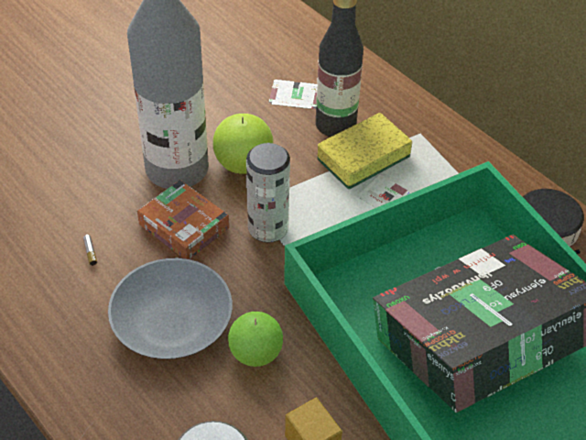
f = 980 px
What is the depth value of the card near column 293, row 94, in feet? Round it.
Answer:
The depth is 5 ft.
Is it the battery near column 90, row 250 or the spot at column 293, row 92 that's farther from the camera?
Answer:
The spot at column 293, row 92, by depth.
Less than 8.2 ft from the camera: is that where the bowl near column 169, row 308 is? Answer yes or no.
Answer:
yes
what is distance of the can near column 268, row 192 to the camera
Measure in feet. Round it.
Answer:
I'd estimate 4 ft.
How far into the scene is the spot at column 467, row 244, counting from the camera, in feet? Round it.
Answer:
The camera is 4 ft from the spot at column 467, row 244.
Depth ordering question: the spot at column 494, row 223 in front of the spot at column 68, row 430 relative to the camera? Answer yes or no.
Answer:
no
